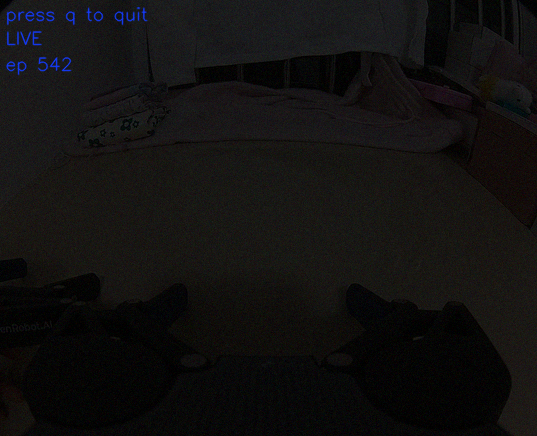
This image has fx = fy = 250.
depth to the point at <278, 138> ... 39 cm
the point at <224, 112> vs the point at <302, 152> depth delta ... 10 cm
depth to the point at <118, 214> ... 23 cm
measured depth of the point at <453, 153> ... 41 cm
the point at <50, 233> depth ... 21 cm
